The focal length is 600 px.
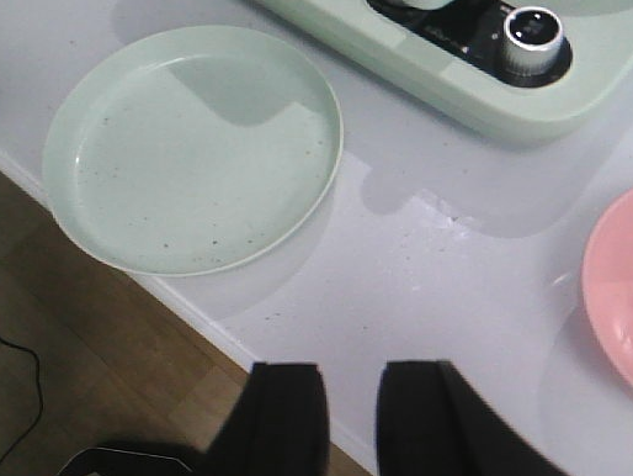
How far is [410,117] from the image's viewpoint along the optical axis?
0.40 metres

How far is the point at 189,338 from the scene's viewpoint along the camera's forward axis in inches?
46.99

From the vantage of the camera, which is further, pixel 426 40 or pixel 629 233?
pixel 426 40

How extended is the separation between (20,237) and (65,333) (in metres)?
0.26

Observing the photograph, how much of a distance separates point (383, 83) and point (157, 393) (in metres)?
0.90

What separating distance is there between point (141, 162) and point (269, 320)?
13.8cm

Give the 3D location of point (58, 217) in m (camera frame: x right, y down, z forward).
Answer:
(-0.150, -0.012, 0.363)

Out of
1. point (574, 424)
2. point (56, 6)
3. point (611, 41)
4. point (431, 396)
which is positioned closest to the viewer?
point (431, 396)

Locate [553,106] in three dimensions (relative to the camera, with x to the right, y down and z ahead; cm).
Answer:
(12.9, -7.1, 32.8)

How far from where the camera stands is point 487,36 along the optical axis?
1.146ft

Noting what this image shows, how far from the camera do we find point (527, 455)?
0.266ft

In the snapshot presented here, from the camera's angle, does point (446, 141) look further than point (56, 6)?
No

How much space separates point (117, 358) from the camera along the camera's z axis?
1.19 metres

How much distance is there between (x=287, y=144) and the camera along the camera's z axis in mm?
393

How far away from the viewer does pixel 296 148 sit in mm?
391

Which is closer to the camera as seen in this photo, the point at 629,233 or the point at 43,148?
the point at 629,233

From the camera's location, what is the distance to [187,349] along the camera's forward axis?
1.18m

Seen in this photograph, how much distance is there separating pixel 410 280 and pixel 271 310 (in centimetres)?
8.2

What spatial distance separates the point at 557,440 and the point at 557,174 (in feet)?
0.53

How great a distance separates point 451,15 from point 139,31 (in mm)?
231

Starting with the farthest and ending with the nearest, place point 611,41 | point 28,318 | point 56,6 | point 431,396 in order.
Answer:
point 28,318, point 56,6, point 611,41, point 431,396

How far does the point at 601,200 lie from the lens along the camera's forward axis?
1.207 ft

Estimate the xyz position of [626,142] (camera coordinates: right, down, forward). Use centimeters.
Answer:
(19.8, -6.1, 38.4)
